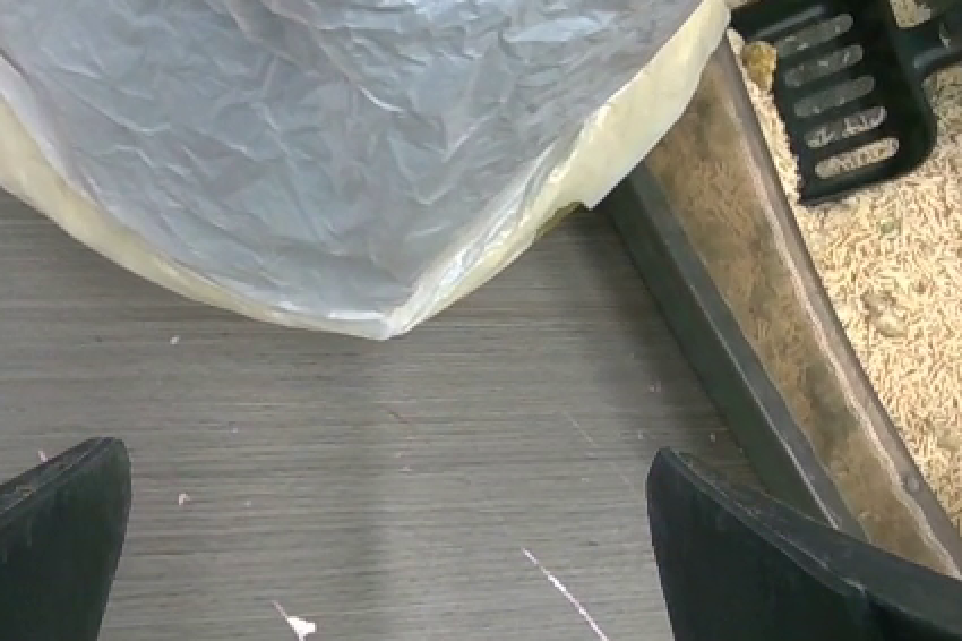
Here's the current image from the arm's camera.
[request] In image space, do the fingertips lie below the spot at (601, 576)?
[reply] No.
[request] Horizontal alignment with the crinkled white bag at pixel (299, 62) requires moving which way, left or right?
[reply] Left.
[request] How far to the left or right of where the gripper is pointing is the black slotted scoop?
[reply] 21.3 cm to the right.
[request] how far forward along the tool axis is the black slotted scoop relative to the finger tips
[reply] Around 28.0 cm.
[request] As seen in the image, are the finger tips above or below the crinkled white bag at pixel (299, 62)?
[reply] Below.
